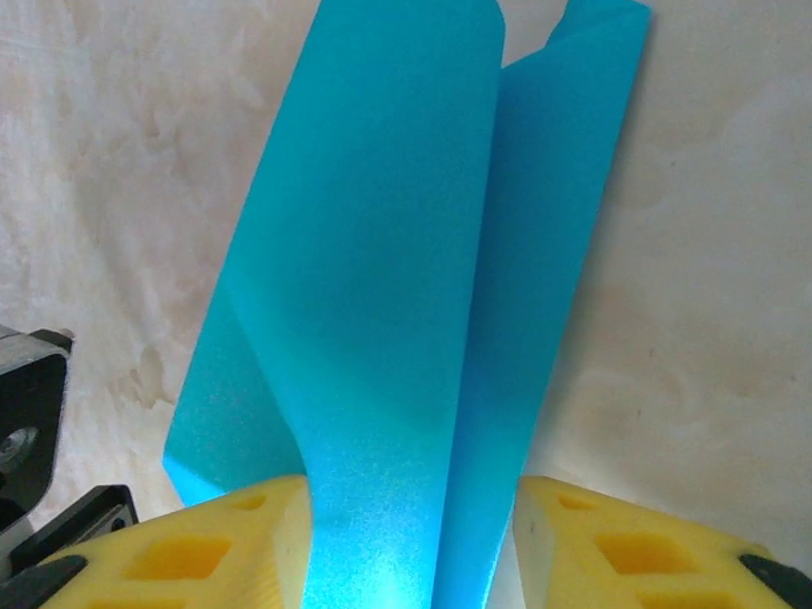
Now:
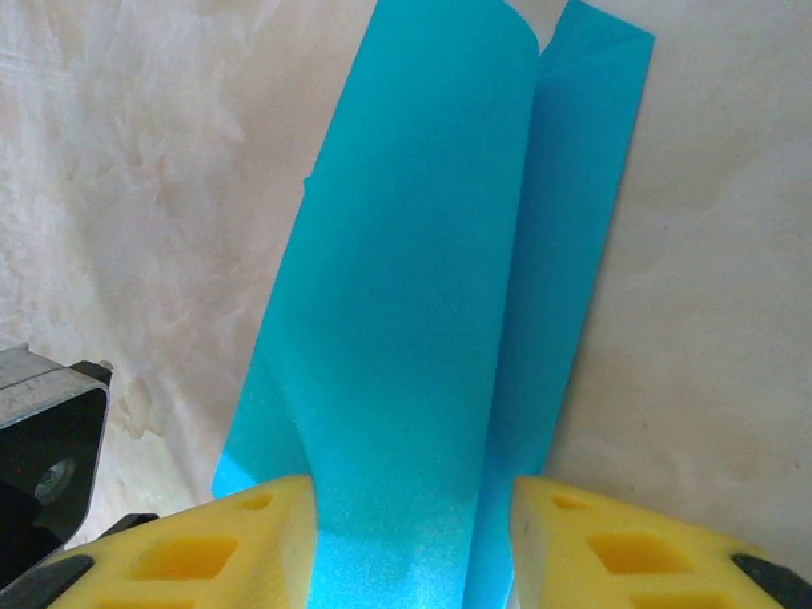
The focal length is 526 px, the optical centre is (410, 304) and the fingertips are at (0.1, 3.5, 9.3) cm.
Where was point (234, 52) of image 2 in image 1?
[255, 20]
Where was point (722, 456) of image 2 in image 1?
[724, 375]
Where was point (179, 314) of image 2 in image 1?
[193, 281]
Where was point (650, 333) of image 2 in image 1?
[656, 264]
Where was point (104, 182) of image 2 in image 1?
[118, 155]
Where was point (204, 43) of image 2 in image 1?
[224, 12]
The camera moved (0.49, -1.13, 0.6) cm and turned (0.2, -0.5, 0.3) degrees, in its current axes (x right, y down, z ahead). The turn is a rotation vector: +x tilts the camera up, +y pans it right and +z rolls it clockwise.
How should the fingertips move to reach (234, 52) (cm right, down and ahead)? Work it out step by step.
Same point in image 1: (255, 20)
Lens distortion: small
With the camera's turn undone = (255, 20) rotated by (-0.2, 0.5, -0.3) degrees = (259, 24)
Disparity in y = 24 − 52 = -28 px
Pixels from centre = 24 − 304 = -280 px
Depth = (focal length × move down − pixels from centre × move ahead) ÷ disparity = (526 × (-1.13) − (-280) × 0.6) ÷ (-28) = (-594.38 − (-168)) ÷ (-28) = -426.38 ÷ (-28) = 15.2 cm
Right of the camera = (x − centre x) × depth ÷ focal length = (234 − 410) × 15.2 ÷ 526 = -5.1 cm
Down from the camera = (y − centre y) × depth ÷ focal length = (52 − 304) × 15.2 ÷ 526 = -7.3 cm
Offset = (right, down, depth) − fingertips = (-5.1, -7.3, 15.2) − (0.1, 3.5, 9.3) = (-5.2, -10.8, 5.9) cm
If I closed now, would that point be between the fingertips? no
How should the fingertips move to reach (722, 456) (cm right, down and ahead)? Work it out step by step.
Same point in image 1: (724, 375)
Lens distortion: small
With the camera's turn undone = (724, 375) rotated by (-0.2, 0.5, -0.3) degrees = (731, 376)
Disparity in y = 376 − 456 = -80 px
Pixels from centre = 376 − 304 = 72 px
Depth = (focal length × move down − pixels from centre × move ahead) ÷ disparity = (526 × (-1.13) − 72 × 0.6) ÷ (-80) = (-594.38 − 43.2) ÷ (-80) = -637.58 ÷ (-80) = 8.0 cm
Right of the camera = (x − centre x) × depth ÷ focal length = (722 − 410) × 8.0 ÷ 526 = 4.7 cm
Down from the camera = (y − centre y) × depth ÷ focal length = (456 − 304) × 8.0 ÷ 526 = 2.3 cm
Offset = (right, down, depth) − fingertips = (4.7, 2.3, 8.0) − (0.1, 3.5, 9.3) = (4.6, -1.2, -1.3) cm
If I closed now, would that point be between the fingertips? maybe
